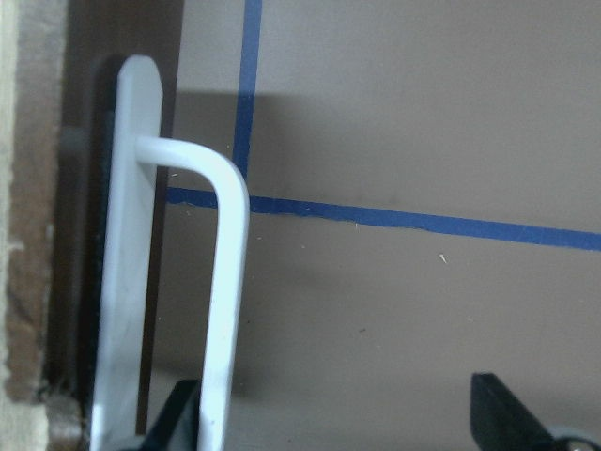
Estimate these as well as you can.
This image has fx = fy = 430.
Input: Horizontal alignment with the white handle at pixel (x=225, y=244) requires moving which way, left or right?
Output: Left.
